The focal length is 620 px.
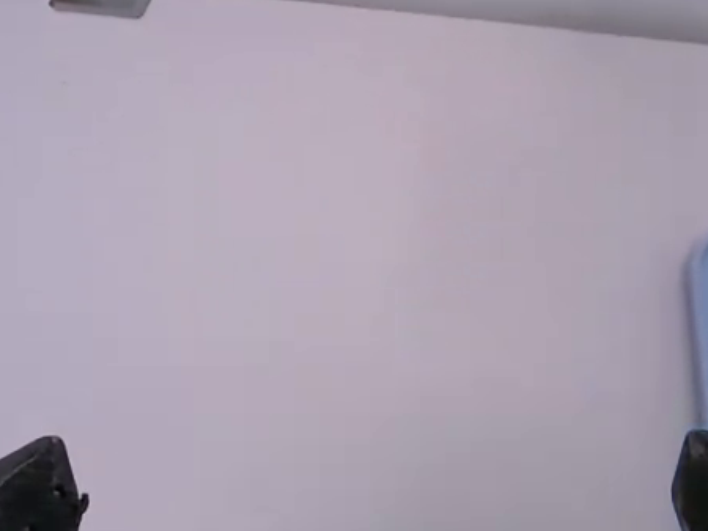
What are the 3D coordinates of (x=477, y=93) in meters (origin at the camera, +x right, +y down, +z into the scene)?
(0.073, -0.102, 0.358)

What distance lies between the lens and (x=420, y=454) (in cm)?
26.5

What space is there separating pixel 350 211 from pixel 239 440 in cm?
12.5

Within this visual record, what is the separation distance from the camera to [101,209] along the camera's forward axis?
0.325 meters

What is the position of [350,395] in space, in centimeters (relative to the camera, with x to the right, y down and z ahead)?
(-0.2, 5.8, 27.8)

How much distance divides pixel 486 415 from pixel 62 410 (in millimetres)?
187

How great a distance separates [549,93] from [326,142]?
0.445 feet

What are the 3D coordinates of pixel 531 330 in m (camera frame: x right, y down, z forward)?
(0.083, 0.031, 0.289)

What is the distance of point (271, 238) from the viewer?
0.315 m

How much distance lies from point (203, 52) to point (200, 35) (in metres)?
0.016

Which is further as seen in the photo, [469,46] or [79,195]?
[469,46]

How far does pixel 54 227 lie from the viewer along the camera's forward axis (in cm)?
32.1

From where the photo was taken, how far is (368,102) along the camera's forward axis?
1.167ft

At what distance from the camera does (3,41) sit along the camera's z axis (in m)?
0.384

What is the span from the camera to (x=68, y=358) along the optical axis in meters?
0.288

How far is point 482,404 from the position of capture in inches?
10.79

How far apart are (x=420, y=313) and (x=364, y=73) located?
0.158 meters

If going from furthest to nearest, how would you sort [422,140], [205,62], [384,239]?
[205,62]
[422,140]
[384,239]

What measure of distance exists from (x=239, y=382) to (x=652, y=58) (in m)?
0.309

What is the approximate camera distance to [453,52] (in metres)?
0.374

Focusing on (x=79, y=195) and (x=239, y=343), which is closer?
(x=239, y=343)

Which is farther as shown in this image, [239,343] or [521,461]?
[239,343]

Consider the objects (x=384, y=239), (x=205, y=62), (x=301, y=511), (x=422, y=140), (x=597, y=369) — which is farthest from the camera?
(x=205, y=62)
